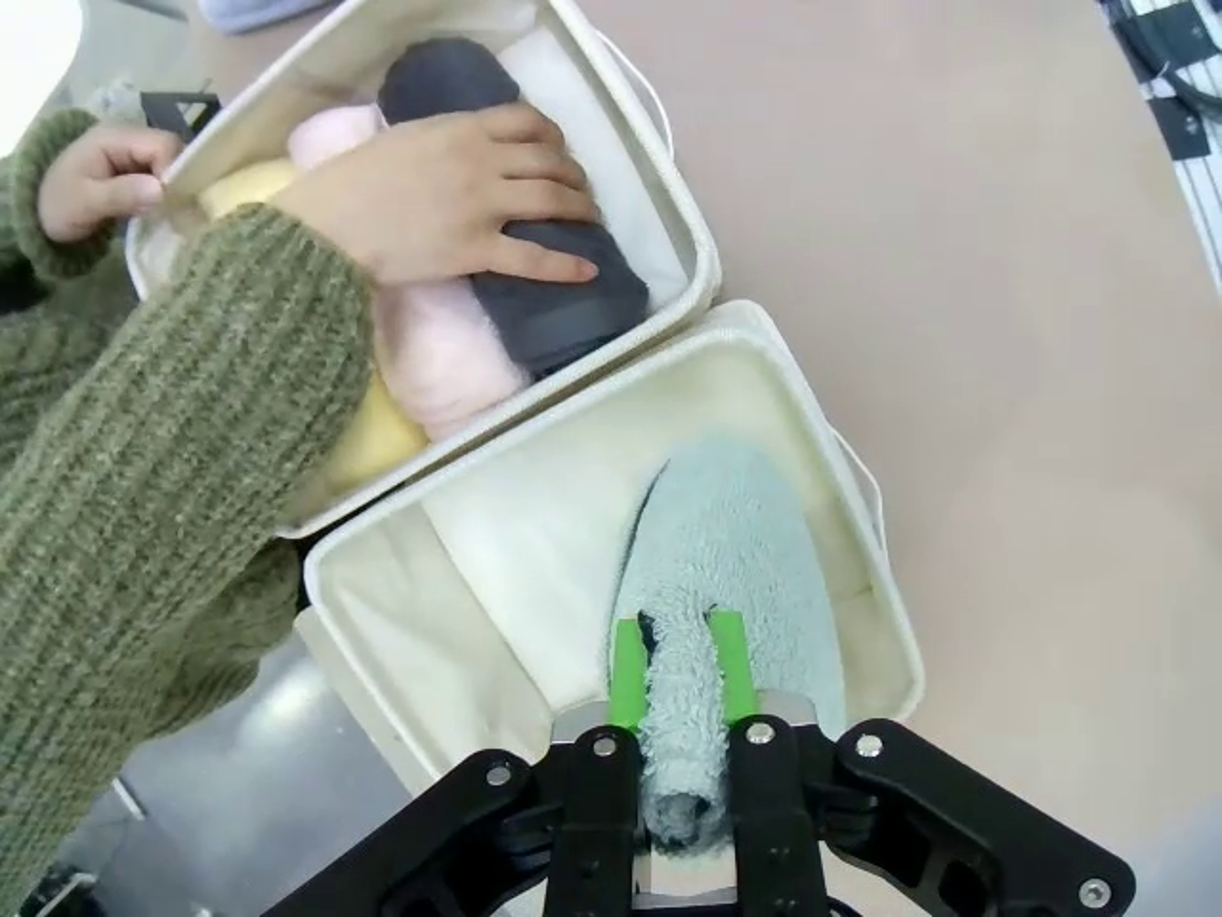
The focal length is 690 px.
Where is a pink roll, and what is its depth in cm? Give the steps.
Location: (447, 367)
Edges: (387, 383), (488, 318)
Size in pixels = sqrt((488 - 387)^2 + (383 - 318)^2) = 120 px
Physical size ≈ 6.9 cm
Distance = focal length * physical size / size in pixels = 690 * 6.9 / 120 = 39.7 cm
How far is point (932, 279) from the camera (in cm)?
38.4
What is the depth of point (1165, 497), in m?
0.39
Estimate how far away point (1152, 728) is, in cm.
43.1
